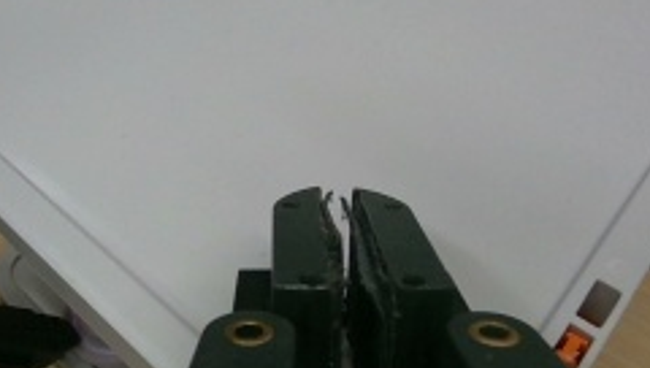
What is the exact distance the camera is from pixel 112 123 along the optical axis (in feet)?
0.452

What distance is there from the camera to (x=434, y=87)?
0.151m

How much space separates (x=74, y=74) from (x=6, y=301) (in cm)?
18.0

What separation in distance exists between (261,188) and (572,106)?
8.3 cm

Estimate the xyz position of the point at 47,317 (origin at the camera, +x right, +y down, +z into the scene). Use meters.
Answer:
(-0.124, 0.060, 0.253)

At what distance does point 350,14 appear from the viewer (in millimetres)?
172

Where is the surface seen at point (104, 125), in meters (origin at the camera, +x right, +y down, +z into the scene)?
(-0.053, -0.014, 0.137)

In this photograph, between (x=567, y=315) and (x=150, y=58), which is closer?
(x=567, y=315)

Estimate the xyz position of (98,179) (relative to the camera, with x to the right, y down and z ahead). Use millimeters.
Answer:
(-49, -1, 125)

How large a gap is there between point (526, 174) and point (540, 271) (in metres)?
0.026

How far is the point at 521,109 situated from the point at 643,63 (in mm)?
39

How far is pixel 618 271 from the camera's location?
111mm

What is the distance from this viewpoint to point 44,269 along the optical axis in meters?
0.112

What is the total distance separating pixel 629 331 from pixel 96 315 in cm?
27.8

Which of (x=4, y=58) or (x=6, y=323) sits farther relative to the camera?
(x=6, y=323)

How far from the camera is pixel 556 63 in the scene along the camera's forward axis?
15.8 centimetres

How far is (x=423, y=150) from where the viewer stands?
13.6 centimetres

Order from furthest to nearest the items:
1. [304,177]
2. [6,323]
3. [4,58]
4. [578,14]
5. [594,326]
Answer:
[6,323], [578,14], [4,58], [304,177], [594,326]

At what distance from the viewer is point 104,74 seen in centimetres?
15.0

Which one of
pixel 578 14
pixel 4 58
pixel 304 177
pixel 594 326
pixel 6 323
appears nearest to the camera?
pixel 594 326

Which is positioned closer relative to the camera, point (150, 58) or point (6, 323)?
point (150, 58)

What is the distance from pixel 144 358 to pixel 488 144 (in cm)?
9.1

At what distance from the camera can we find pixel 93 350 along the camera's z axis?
0.260 m
